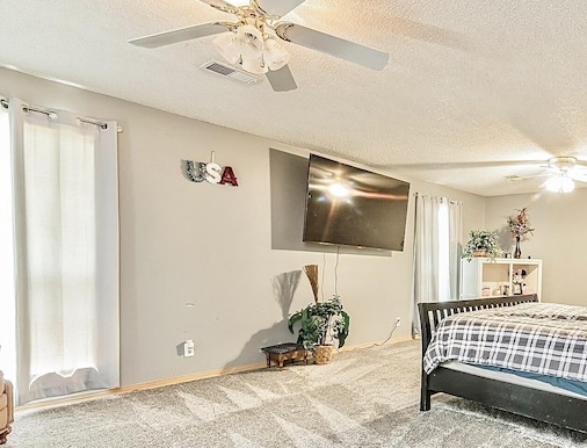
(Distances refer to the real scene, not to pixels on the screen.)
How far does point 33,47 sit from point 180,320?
2.25 m

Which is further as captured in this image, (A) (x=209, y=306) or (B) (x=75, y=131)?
(A) (x=209, y=306)

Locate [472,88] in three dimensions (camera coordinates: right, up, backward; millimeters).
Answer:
(1229, 924, -3055)

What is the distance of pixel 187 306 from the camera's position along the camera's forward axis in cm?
397

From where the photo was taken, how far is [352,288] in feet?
17.8

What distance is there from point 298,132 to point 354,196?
110cm

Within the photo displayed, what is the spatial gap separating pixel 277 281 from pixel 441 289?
3194 millimetres

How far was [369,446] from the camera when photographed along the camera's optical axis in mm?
2487

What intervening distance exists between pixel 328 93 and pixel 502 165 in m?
2.97

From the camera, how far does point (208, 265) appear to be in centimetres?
412

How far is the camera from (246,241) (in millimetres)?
4410

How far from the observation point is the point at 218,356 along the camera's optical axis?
163 inches

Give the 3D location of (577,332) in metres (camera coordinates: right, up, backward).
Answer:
(1.69, -0.64, -2.56)

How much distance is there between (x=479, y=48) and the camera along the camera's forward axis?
2.47m

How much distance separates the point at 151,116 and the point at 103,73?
0.72 meters

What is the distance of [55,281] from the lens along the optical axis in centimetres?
328

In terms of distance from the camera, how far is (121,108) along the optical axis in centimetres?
370

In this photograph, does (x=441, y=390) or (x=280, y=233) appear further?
(x=280, y=233)

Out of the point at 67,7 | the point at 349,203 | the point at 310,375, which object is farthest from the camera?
the point at 349,203

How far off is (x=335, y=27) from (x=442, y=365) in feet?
7.54

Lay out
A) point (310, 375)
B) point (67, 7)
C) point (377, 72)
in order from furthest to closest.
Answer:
point (310, 375), point (377, 72), point (67, 7)

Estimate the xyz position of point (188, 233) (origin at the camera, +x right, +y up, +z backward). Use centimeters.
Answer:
(-91, -9, -401)

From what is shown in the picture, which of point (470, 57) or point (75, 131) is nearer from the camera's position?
point (470, 57)
